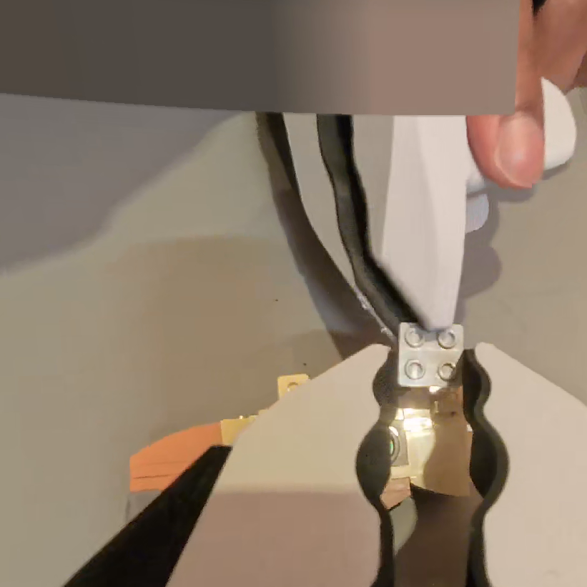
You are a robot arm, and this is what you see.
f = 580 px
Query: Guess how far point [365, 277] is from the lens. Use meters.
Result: About 0.145 m.
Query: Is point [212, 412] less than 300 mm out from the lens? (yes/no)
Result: Yes.
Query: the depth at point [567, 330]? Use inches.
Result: It's about 7.5 in away.
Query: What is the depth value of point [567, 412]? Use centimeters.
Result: About 9.3 cm.
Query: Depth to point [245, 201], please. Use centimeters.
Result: Point [245, 201] sits about 24.4 cm away.
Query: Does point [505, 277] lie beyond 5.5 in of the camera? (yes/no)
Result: Yes.
